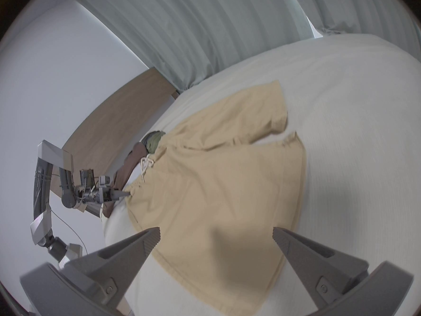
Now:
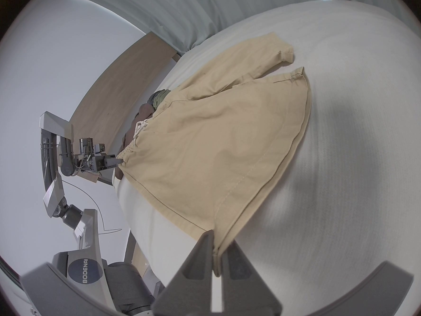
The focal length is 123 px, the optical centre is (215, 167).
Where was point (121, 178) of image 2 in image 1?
[108, 217]
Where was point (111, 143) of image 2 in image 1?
[103, 174]
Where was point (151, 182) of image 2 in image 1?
hidden
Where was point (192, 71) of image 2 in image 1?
[187, 117]
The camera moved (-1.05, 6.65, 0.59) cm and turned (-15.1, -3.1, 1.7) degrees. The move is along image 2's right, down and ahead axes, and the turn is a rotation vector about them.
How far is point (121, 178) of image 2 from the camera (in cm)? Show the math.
In image 1: (108, 217)
Lens distortion: too large to triangulate
Depth ≈ 51.3 cm
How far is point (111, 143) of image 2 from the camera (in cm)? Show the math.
In image 1: (103, 174)
Lens distortion: too large to triangulate
Depth ≈ 75.0 cm
